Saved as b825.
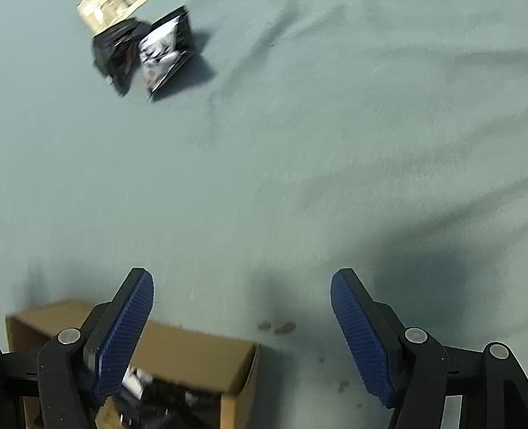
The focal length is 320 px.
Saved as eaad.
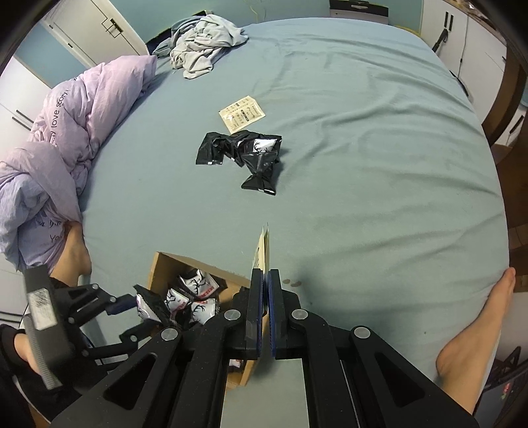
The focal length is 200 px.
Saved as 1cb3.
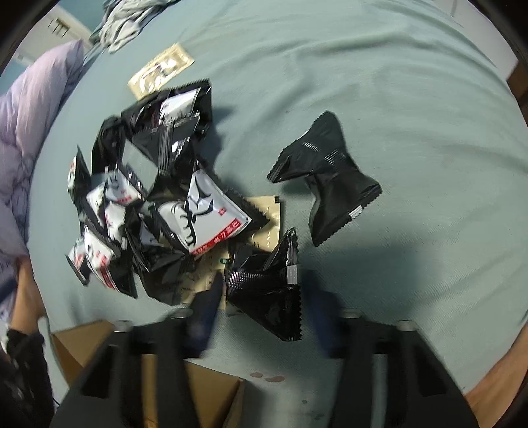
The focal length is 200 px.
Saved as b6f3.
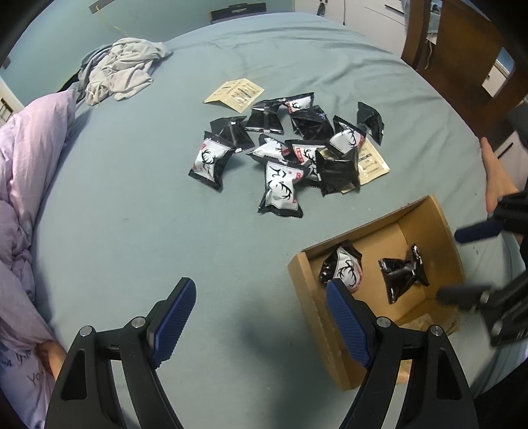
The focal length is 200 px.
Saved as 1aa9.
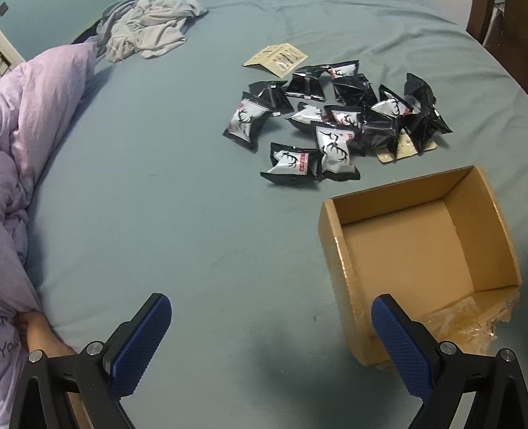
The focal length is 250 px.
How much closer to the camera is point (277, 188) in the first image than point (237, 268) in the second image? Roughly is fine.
9 cm
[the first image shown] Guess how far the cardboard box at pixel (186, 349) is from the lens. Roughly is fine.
18 cm
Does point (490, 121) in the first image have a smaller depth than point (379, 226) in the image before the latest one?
Yes
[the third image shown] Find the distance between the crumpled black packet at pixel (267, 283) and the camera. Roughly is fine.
9 cm
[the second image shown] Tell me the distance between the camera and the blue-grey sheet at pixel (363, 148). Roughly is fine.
29 cm
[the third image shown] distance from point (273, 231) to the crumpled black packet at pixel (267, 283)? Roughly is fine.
3 cm
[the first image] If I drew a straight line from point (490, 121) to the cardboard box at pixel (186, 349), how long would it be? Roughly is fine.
26 cm
